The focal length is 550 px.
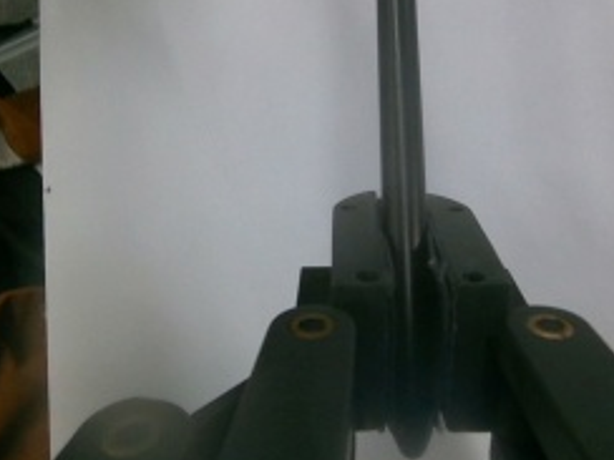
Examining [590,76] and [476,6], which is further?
[476,6]

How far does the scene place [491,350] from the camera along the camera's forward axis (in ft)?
0.241

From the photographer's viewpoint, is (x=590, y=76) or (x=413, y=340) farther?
(x=590, y=76)

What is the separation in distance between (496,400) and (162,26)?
0.664ft

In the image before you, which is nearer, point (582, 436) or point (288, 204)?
point (582, 436)

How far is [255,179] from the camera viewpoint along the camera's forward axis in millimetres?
181

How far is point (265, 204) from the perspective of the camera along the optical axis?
176 mm

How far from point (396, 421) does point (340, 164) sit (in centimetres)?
10.2

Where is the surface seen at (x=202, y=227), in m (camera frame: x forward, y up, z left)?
(0.179, 0.001, 0.033)

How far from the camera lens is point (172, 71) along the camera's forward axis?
21.2 cm

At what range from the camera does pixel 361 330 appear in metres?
0.076

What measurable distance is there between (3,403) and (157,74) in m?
0.140

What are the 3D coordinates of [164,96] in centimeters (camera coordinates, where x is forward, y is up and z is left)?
(20.7, 5.0, 5.3)

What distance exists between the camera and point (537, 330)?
0.067 metres

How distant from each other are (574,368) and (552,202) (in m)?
0.101

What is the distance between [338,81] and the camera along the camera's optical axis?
0.188 meters

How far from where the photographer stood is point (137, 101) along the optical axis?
0.689 feet

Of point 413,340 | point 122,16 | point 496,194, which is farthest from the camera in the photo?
point 122,16

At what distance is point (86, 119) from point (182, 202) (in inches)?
2.40

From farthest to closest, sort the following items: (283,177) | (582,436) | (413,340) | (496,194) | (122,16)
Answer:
(122,16) > (283,177) > (496,194) > (413,340) > (582,436)

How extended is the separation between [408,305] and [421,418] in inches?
0.70

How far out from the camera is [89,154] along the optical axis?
8.06 inches

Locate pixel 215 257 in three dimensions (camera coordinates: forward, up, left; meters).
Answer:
(0.173, -0.008, 0.028)
